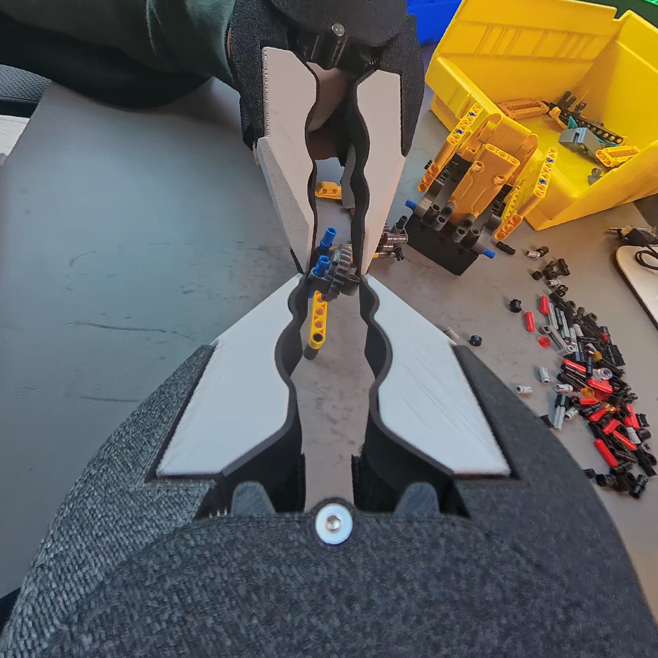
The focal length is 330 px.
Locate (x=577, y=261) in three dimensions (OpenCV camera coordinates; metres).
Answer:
(0.229, -0.064, 0.293)

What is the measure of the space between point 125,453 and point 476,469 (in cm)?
6.9

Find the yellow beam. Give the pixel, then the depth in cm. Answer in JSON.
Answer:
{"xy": [318, 321], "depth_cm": 18.6}

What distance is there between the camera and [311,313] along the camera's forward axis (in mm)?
206

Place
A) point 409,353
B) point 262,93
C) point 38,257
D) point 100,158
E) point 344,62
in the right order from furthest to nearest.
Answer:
point 100,158 → point 38,257 → point 344,62 → point 262,93 → point 409,353

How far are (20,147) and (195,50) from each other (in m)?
0.133

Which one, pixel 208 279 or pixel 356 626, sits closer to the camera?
pixel 356 626

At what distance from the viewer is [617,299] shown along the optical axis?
0.283 m

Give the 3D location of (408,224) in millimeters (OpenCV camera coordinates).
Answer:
(59, -79, 239)

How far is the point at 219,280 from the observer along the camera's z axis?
20.2cm

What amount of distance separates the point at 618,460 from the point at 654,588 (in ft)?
0.206

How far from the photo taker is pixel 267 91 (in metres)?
0.141

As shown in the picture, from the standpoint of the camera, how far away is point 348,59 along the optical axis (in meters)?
0.159

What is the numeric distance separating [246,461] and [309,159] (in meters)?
0.134

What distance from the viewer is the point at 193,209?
0.724 feet

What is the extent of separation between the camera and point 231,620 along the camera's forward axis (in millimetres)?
45

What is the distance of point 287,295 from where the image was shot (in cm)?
11.7

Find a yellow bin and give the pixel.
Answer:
[646, 181]

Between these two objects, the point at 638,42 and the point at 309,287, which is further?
the point at 638,42
